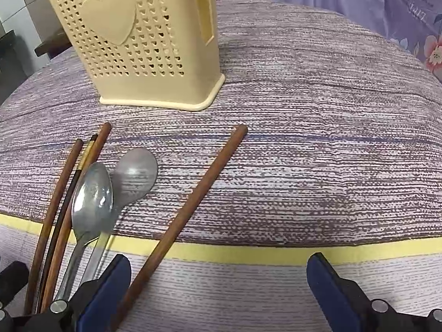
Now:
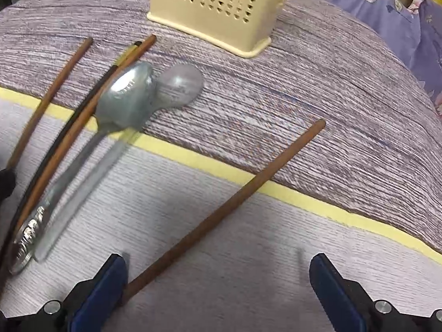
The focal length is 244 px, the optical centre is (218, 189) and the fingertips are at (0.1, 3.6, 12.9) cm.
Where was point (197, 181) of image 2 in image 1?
[174, 271]
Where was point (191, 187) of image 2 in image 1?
[169, 280]
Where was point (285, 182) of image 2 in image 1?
[269, 241]
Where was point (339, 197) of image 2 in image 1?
[338, 233]
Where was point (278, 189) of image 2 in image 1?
[261, 253]
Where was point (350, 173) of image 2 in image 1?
[347, 197]
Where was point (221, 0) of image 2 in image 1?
[150, 63]
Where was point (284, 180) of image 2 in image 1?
[267, 239]
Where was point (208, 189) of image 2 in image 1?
[187, 276]
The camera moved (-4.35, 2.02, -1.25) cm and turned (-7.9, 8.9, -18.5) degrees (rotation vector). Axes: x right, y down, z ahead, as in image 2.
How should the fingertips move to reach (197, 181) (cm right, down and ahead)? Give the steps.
Match in image 1: (174, 271)
Lens distortion: small
Corrected for the turn = (174, 271) rotated by (7.9, -8.9, 18.5) degrees = (117, 214)
Shift in x = 117 - 197 = -80 px
Pixels from centre = 117 - 218 = -101 px
Depth = (focal length * move right - pixels from centre * move ahead) / shift = (244 * (-4.35) - (-101) * (-1.25)) / (-80) = (-1061.4 - 126.25) / (-80) = -1187.65 / (-80) = 14.8 cm
Right of the camera = (x - centre x) * depth / focal length = (197 - 218) * 14.8 / 244 = -1.3 cm
Down from the camera = (y - centre y) * depth / focal length = (181 - 189) * 14.8 / 244 = -0.5 cm
From the fingertips = (right, down, depth) - fingertips = (-1.3, -0.5, 14.8) - (0.1, 3.6, 12.9) = (-1.4, -4.1, 1.9) cm
Between the fingers? no
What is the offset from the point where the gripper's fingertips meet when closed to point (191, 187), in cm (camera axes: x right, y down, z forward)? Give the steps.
Match in image 1: (169, 280)
Lens distortion: small
Corrected for the turn = (169, 280) rotated by (7.9, -8.9, 18.5) degrees = (109, 221)
Shift in x = 109 - 191 = -82 px
Pixels from centre = 109 - 218 = -109 px
Depth = (focal length * move right - pixels from centre * move ahead) / shift = (244 * (-4.35) - (-109) * (-1.25)) / (-82) = (-1061.4 - 136.25) / (-82) = -1197.65 / (-82) = 14.6 cm
Right of the camera = (x - centre x) * depth / focal length = (191 - 218) * 14.6 / 244 = -1.6 cm
Down from the camera = (y - centre y) * depth / focal length = (187 - 189) * 14.6 / 244 = -0.1 cm
From the fingertips = (right, down, depth) - fingertips = (-1.6, -0.1, 14.6) - (0.1, 3.6, 12.9) = (-1.7, -3.7, 1.7) cm
Between the fingers? no
